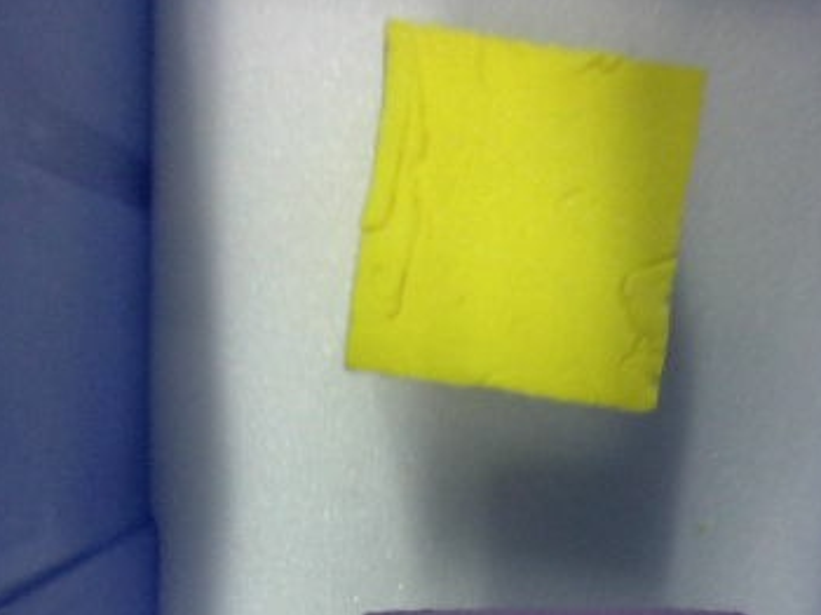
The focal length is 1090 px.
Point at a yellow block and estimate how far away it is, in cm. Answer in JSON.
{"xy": [533, 165], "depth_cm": 19.5}
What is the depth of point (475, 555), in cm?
26.4
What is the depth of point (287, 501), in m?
0.261
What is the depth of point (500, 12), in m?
0.249
